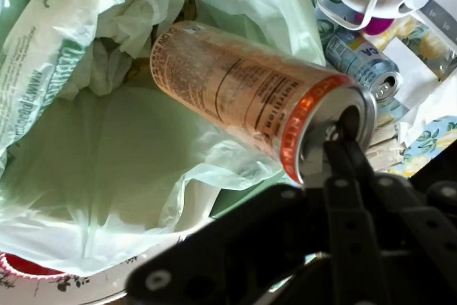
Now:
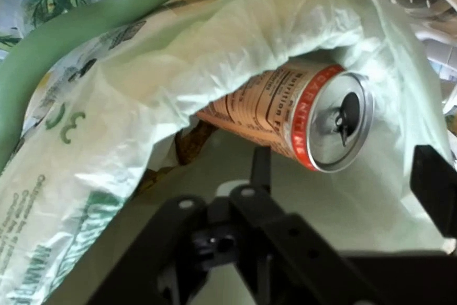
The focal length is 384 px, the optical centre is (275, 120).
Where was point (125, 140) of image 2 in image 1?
[81, 7]
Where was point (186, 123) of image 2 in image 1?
[122, 0]
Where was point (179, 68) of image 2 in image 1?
out of view
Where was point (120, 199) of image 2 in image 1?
[82, 46]
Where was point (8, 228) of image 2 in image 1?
[16, 58]
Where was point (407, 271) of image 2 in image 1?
on the gripper
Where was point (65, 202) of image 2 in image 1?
[47, 43]
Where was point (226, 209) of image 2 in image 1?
on the gripper
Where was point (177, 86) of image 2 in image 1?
out of view
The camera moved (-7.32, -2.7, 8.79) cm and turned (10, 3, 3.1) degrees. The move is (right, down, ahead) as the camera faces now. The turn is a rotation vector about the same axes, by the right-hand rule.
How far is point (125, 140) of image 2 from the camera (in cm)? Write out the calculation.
In image 1: (81, 7)
Lens distortion: small
Corrected for the turn = (81, 7) rotated by (-10, -3, -3.1) degrees = (58, 86)
Disparity in x = 58 - 125 = -67 px
Pixels from centre = 58 - 275 = -217 px
Depth = (focal length * move right - pixels from centre * move ahead) / disparity = (384 * (-7.32) - (-217) * 8.79) / (-67) = (-2810.88 - (-1907.43)) / (-67) = -903.45 / (-67) = 13.5 cm
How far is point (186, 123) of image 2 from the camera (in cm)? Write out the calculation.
In image 1: (122, 0)
Lens distortion: small
Corrected for the turn = (122, 0) rotated by (-10, -3, -3.1) degrees = (100, 77)
Disparity in x = 100 - 186 = -86 px
Pixels from centre = 100 - 275 = -175 px
Depth = (focal length * move right - pixels from centre * move ahead) / disparity = (384 * (-7.32) - (-175) * 8.79) / (-86) = (-2810.88 - (-1538.25)) / (-86) = -1272.63 / (-86) = 14.8 cm
